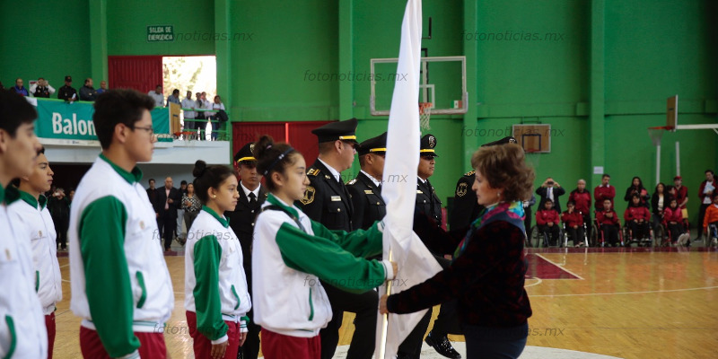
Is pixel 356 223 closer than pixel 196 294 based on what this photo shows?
No

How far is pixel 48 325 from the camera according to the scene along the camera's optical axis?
3418 mm

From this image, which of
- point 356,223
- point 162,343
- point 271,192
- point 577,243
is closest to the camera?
point 162,343

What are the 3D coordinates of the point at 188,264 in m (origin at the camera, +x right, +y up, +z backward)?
(-0.92, -0.45, -3.33)

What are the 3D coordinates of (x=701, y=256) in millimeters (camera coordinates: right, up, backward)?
(6231, -1397, -11328)

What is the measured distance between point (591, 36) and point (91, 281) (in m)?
15.9

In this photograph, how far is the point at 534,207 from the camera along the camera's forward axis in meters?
15.8

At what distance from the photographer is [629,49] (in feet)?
52.7

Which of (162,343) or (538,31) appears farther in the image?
(538,31)

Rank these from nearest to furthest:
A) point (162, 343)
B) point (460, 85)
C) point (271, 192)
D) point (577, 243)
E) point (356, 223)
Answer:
point (162, 343), point (271, 192), point (356, 223), point (577, 243), point (460, 85)

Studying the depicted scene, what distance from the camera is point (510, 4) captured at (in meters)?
16.3

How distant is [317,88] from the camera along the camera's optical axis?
659 inches

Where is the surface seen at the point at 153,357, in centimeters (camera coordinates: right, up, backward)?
(-71, -62, -216)

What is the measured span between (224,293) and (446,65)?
1370 cm

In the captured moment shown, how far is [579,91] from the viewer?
16.3 metres

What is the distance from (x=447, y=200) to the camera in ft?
52.6

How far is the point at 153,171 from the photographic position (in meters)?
16.5

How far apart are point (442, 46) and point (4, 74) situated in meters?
12.1

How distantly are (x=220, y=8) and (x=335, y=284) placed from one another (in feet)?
50.4

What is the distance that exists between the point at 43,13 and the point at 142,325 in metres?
17.9

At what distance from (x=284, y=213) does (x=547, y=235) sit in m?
11.9

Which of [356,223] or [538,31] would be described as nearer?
[356,223]

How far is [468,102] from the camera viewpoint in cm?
1611
